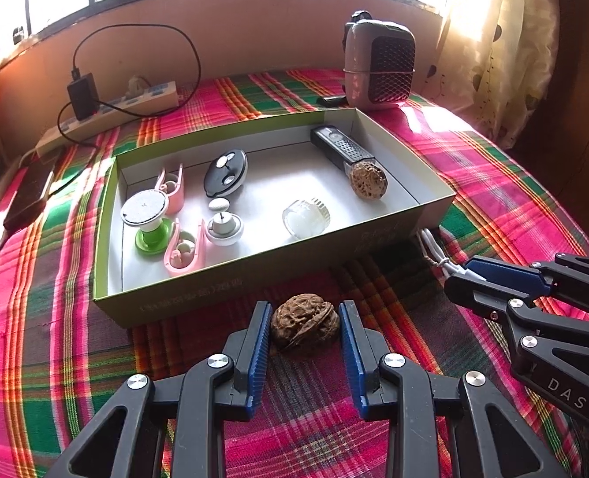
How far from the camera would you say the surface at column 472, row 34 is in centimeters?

44

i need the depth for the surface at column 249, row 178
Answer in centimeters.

23

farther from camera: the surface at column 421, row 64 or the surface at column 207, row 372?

surface at column 421, row 64

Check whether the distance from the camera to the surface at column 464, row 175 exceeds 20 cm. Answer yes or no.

Yes

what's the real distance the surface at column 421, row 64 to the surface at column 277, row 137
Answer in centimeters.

62

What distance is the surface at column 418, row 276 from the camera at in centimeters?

17

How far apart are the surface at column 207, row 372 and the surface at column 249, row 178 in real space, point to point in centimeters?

18

